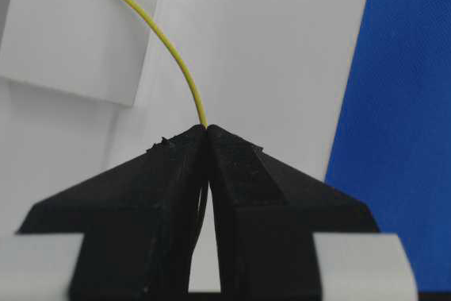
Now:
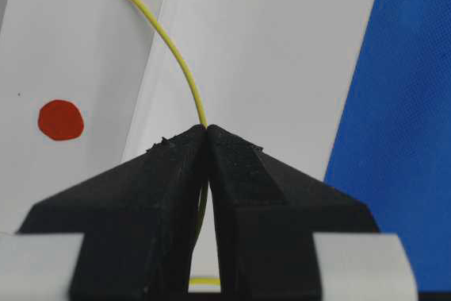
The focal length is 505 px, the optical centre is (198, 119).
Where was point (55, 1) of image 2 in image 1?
out of view
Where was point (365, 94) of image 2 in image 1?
out of view
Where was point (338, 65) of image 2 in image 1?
out of view
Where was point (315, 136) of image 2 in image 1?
[344, 0]
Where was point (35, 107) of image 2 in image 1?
out of view
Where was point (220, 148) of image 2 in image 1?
on the gripper
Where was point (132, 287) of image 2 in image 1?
on the gripper
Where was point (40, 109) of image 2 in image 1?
out of view
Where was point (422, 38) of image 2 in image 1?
out of view
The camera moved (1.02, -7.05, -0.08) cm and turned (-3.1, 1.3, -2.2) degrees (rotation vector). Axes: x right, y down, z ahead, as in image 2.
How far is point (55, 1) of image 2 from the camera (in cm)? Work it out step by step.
Same point in image 1: out of view, so can't triangulate
Depth: about 18.3 cm
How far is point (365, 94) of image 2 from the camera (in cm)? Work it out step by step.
Same point in image 1: out of view, so can't triangulate
Depth: about 22.8 cm
